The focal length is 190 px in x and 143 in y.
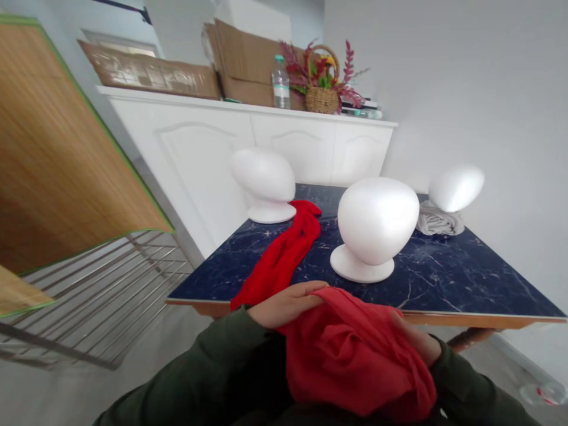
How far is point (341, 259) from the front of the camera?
42.4 centimetres

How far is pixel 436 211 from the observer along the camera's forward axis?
0.520 m

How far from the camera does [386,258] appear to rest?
0.293 metres

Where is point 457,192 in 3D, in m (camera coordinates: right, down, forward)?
(0.532, -0.091, 0.454)

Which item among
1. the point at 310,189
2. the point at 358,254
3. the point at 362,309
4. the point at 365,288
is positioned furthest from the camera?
the point at 310,189

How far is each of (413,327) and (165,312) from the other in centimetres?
157.0

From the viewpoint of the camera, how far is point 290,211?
26.78 inches

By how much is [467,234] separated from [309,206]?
0.605 m

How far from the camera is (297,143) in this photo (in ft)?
3.087

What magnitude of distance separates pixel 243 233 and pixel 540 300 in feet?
2.611

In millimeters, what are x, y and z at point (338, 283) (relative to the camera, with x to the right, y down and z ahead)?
(119, 211, 397)

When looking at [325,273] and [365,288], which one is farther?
[325,273]

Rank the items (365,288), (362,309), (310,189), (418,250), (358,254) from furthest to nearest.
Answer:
(310,189), (418,250), (365,288), (358,254), (362,309)

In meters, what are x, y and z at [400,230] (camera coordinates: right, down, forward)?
(0.201, 0.040, 0.284)

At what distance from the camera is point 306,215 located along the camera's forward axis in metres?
0.676

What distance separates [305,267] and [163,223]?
32.80 inches

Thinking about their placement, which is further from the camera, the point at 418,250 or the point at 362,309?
the point at 418,250

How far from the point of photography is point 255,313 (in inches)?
9.96

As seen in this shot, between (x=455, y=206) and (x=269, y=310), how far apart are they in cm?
62.3

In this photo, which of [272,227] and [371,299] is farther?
[272,227]

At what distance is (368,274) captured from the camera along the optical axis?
0.370m

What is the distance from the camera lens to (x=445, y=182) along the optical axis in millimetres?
483

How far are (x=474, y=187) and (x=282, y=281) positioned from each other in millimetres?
663
